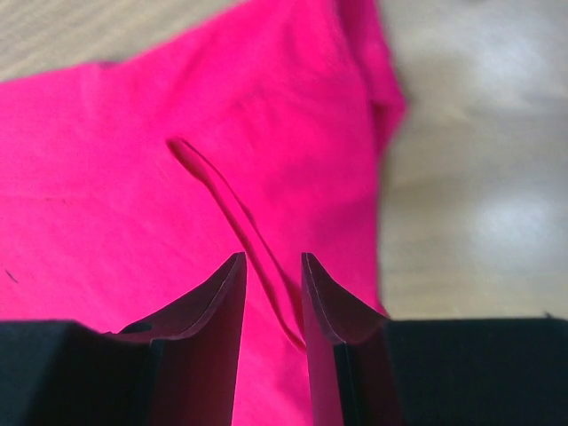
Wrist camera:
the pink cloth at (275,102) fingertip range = 3.5 in.
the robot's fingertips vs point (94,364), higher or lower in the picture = Higher.
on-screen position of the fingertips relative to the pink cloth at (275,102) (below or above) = Below.
